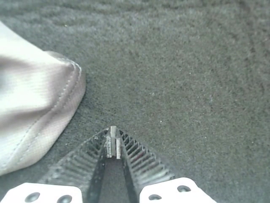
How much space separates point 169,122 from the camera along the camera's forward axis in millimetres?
150

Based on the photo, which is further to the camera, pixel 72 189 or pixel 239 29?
pixel 239 29

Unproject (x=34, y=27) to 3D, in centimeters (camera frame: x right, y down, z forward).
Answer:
(-7.7, -5.7, 15.5)

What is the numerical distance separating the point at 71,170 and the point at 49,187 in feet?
0.05

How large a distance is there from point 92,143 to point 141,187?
0.04 meters

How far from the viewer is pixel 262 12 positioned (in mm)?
150

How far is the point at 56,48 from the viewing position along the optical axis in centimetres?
15.3

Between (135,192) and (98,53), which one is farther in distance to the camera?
(98,53)

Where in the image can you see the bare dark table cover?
[190,84]

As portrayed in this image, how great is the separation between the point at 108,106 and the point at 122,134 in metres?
0.04

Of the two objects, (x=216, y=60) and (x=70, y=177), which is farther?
(x=216, y=60)

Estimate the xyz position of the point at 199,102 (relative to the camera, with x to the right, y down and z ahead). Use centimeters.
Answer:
(5.4, 0.3, 15.0)

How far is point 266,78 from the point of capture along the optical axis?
5.89 inches

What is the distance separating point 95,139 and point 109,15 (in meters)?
0.10

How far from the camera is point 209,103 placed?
15.0 cm

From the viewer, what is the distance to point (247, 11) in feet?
0.49

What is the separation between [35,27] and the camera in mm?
154

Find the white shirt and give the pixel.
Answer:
(34, 106)

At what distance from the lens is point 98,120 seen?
0.500ft
